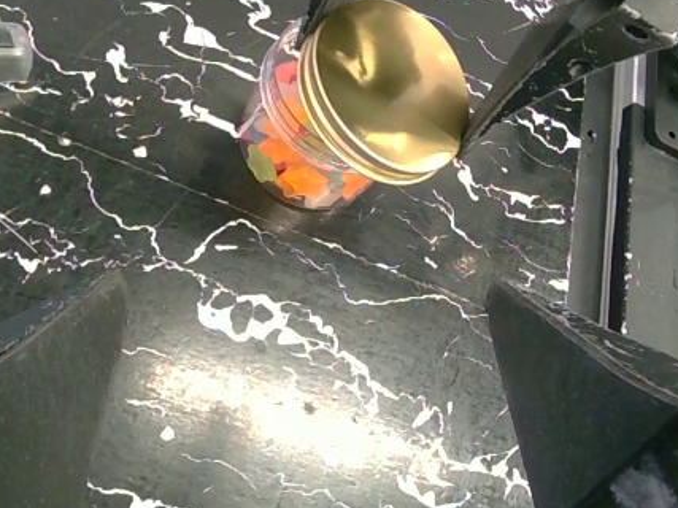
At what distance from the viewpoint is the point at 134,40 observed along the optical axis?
1.062 ft

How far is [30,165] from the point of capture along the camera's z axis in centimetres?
28.6

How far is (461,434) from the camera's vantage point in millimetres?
324

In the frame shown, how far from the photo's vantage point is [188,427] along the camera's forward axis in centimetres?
27.8

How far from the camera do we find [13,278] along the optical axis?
0.27m

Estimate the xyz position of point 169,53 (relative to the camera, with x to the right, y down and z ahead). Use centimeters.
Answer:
(-9.3, -11.0, 32.9)

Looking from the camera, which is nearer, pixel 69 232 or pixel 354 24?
pixel 354 24

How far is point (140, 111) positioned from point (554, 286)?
25.6cm

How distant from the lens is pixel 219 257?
0.31m

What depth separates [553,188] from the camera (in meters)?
0.40

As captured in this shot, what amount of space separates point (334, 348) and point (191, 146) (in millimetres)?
127

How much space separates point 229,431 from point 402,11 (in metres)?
0.20

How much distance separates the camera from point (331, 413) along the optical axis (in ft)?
0.99

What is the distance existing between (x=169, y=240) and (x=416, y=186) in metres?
0.14

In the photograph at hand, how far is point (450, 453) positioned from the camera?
0.32 meters

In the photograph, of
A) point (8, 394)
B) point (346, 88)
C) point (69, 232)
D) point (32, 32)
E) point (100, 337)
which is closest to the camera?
point (8, 394)

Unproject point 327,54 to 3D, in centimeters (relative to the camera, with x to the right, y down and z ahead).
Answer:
(-0.5, -8.1, 24.5)

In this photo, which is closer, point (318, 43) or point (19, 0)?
point (318, 43)

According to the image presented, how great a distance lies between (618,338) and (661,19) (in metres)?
0.12

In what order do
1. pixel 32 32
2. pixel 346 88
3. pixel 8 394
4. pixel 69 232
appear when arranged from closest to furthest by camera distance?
1. pixel 8 394
2. pixel 346 88
3. pixel 69 232
4. pixel 32 32

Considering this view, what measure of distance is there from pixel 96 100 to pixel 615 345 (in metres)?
0.28

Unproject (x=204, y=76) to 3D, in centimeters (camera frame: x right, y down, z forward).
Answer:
(-7.4, -9.7, 33.3)

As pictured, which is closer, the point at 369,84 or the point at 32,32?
the point at 369,84
